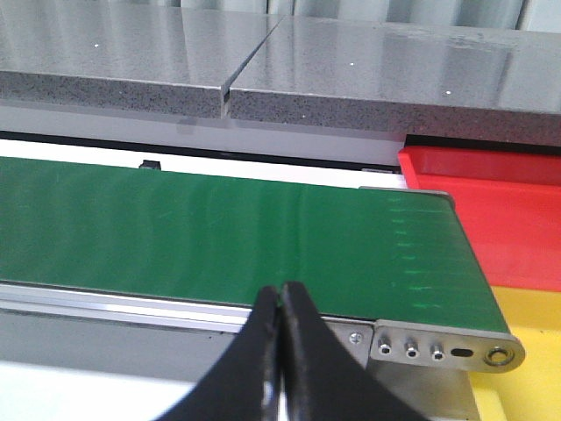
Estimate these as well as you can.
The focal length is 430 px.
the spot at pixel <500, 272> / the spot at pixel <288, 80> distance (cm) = 32.4
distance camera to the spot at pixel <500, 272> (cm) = 38.5
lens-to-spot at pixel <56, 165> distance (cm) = 37.8
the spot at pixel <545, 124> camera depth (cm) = 48.0
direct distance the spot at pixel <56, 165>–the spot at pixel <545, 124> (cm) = 50.1
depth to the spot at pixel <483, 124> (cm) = 48.9
